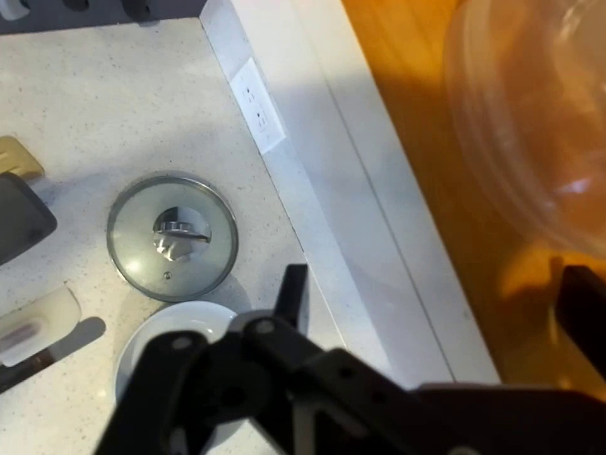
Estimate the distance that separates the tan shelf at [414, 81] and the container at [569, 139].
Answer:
5.2 centimeters.
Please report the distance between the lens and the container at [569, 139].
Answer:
14.0 centimeters.
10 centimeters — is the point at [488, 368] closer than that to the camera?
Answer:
No.
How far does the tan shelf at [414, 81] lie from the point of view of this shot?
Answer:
14.1 centimeters.
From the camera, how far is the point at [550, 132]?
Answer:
14.0 centimeters.
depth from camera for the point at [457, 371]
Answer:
14.7 centimeters.
